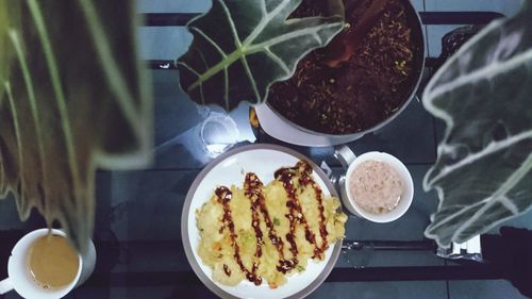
So how far away from us is the spot at (396, 37) in this picture?
A. 97.2 centimeters B. 51.6 centimeters
-> A.
So how far away from us is the coffee in cup @ (375, 185) in this picture?
A. 113.9 centimeters B. 58.9 centimeters
-> A.
So how far away from us is the plate with food @ (262, 223) in this picture?
A. 57.8 centimeters B. 116.6 centimeters
-> B.
So how far away from us is the white plate @ (236, 175) in this picture?
A. 64.9 centimeters B. 116.4 centimeters
-> B.
